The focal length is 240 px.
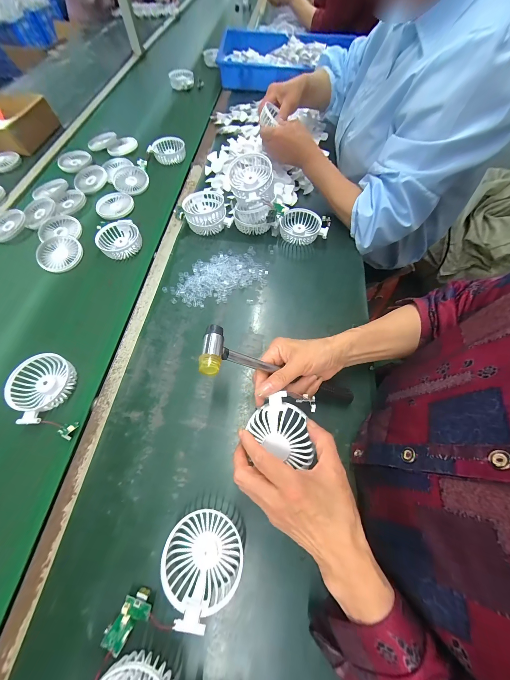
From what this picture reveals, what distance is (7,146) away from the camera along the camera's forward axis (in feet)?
2.098

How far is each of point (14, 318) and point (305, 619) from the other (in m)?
0.671

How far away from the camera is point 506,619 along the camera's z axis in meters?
0.162

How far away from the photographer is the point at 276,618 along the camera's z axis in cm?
26.5

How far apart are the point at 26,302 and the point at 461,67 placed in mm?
824

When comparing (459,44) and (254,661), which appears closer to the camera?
(254,661)

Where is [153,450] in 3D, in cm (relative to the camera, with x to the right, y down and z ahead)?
(-14.5, 15.8, 33.5)

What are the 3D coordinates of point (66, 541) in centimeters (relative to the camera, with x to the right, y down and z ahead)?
(-23.4, 25.0, 29.2)

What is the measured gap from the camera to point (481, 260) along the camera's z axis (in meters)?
0.853

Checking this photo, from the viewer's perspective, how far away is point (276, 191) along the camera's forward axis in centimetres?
55.8

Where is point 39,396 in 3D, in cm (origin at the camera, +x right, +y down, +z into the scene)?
(-33.4, 8.8, 36.4)

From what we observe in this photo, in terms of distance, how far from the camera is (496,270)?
87.7cm

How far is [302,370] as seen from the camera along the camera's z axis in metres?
0.288

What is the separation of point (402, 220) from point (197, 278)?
1.335ft

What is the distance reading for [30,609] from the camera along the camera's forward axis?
0.265 m

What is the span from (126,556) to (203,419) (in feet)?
0.584

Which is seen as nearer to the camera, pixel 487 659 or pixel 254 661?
pixel 487 659

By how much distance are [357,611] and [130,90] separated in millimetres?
1645

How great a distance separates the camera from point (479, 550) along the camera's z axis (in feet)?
0.579

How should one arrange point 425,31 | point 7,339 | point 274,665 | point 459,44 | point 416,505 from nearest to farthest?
point 416,505 < point 274,665 < point 459,44 < point 425,31 < point 7,339

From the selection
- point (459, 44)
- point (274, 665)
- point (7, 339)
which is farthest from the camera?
point (7, 339)

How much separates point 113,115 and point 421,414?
148.8 cm
